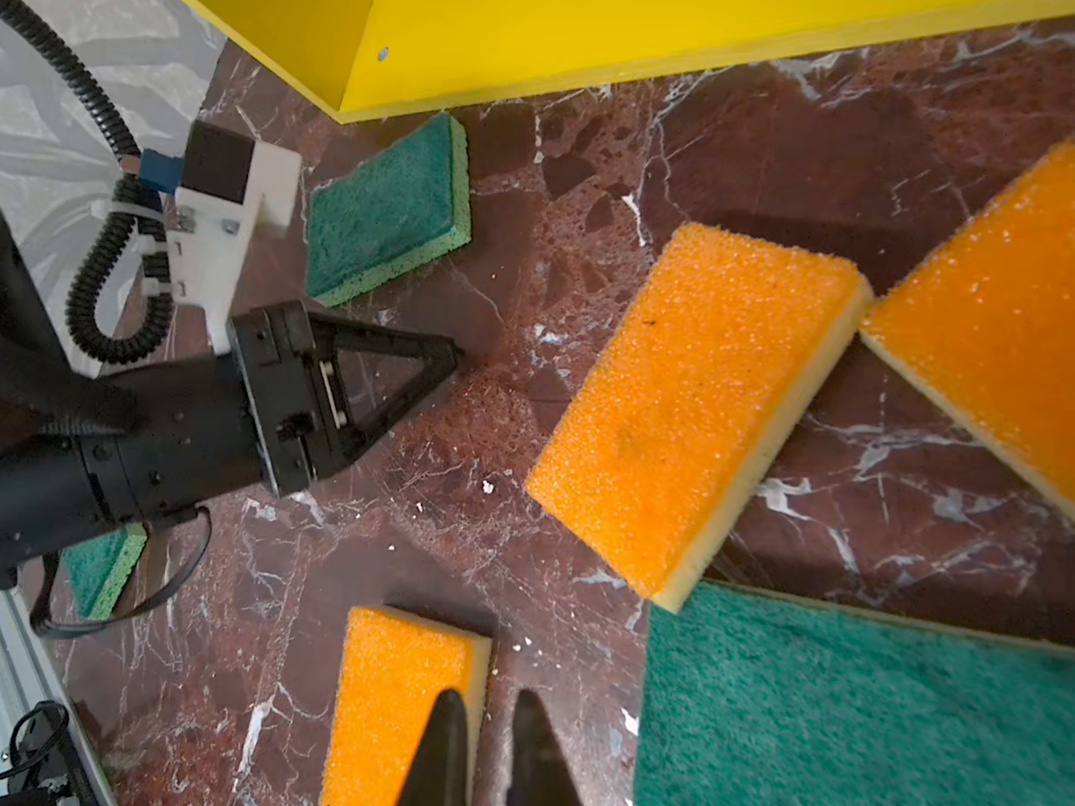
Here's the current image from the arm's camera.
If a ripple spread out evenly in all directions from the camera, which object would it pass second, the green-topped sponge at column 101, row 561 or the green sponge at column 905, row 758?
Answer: the green-topped sponge
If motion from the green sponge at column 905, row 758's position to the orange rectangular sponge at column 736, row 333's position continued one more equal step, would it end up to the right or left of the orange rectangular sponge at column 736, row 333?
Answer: left
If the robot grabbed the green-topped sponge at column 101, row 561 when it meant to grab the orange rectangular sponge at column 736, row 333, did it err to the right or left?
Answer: left
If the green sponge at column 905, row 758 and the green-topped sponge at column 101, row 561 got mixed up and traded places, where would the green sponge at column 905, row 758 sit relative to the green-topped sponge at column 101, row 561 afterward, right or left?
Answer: left
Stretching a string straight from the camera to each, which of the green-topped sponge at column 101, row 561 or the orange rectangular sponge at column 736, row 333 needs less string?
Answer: the orange rectangular sponge
